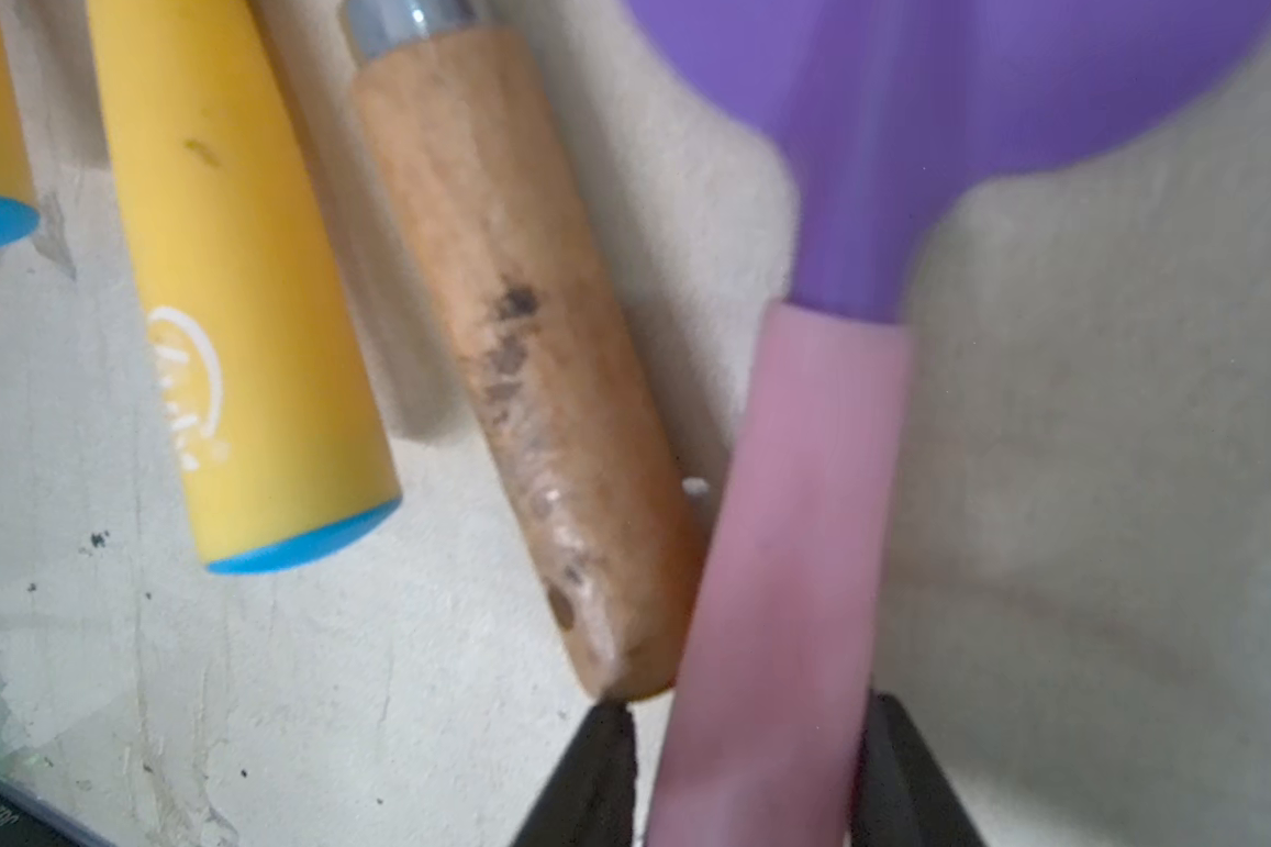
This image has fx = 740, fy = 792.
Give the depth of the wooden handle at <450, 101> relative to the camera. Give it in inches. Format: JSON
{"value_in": 3.3}
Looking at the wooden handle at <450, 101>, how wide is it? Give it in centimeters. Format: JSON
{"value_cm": 2.0}
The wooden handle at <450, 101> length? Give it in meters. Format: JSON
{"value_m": 0.076}
